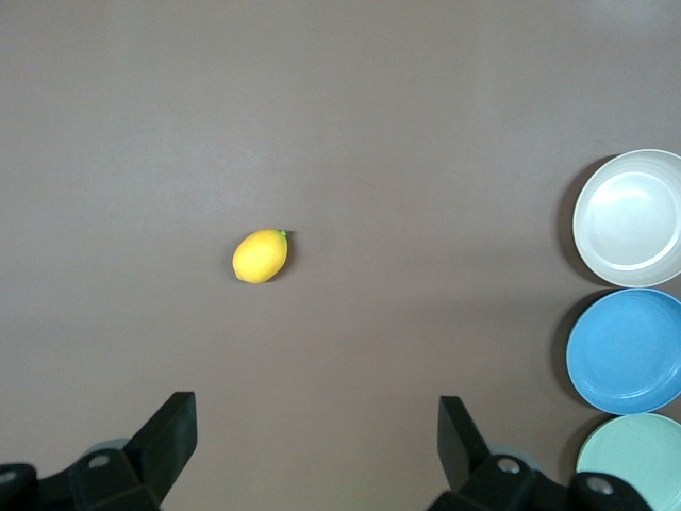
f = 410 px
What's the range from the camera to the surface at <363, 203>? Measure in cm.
Maybe 60.6 centimetres.

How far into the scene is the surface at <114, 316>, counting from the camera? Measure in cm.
Around 62.3 centimetres.

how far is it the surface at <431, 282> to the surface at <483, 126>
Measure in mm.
239 millimetres

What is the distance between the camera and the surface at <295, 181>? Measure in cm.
Roughly 60.3 centimetres from the viewpoint.

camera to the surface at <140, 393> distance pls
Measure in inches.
25.0 inches, roughly.

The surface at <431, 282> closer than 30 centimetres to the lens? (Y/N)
N

